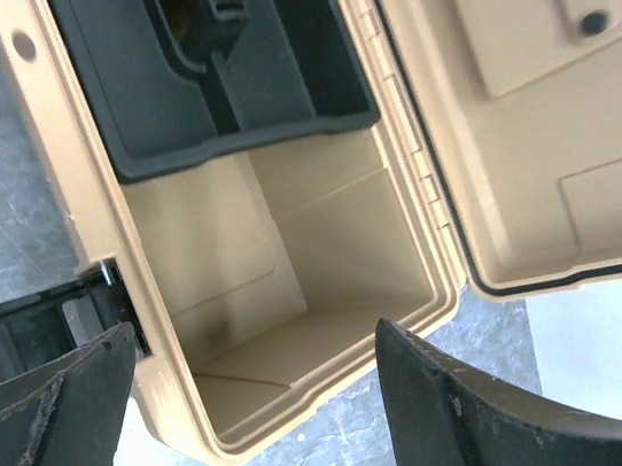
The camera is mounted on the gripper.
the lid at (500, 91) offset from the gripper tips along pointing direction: 20.8 cm
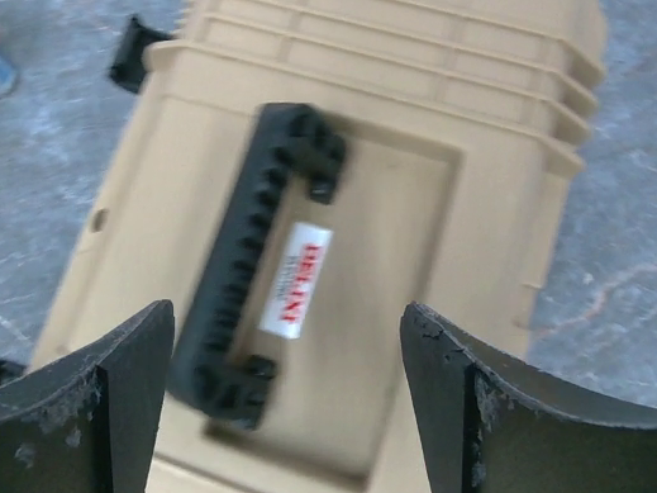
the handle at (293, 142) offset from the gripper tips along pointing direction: 8.8 cm
